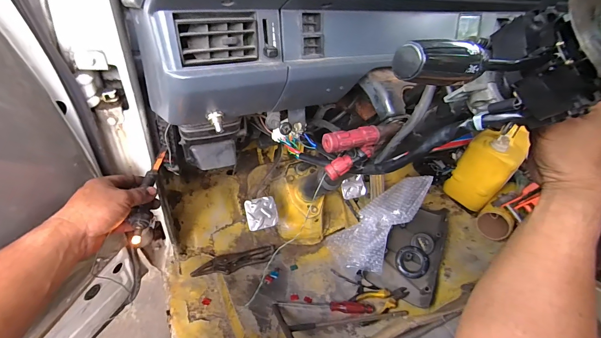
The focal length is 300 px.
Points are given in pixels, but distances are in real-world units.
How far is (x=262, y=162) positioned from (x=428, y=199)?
1.844 feet

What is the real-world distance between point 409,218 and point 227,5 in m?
0.612

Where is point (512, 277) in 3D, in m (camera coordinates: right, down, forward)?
(0.214, 0.109, 0.300)

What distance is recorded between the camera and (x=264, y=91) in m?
0.343

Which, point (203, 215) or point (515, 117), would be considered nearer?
point (515, 117)

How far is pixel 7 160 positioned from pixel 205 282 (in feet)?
1.746

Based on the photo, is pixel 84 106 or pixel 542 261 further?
pixel 84 106

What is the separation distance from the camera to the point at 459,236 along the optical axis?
0.882m

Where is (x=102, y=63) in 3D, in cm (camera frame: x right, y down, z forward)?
(-29.5, -15.7, 44.2)

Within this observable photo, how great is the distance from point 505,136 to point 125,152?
0.945 metres

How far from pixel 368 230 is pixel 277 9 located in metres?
0.665

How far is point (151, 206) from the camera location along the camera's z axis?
0.475 metres

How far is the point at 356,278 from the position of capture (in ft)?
2.607

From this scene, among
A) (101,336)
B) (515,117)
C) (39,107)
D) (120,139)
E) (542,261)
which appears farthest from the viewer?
(101,336)

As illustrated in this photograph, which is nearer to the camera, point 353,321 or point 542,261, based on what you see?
point 542,261

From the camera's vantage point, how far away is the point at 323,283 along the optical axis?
77.3cm

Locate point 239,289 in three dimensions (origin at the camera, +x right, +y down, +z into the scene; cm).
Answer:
(-15.0, 29.8, 73.3)

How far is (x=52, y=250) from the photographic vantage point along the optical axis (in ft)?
1.056

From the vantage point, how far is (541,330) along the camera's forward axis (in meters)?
0.259

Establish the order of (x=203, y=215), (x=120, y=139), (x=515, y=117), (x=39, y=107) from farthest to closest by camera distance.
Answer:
(x=203, y=215), (x=120, y=139), (x=39, y=107), (x=515, y=117)

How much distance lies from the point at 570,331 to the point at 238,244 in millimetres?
689

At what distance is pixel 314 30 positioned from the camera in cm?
34.8

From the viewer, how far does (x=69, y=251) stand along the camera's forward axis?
1.120 ft
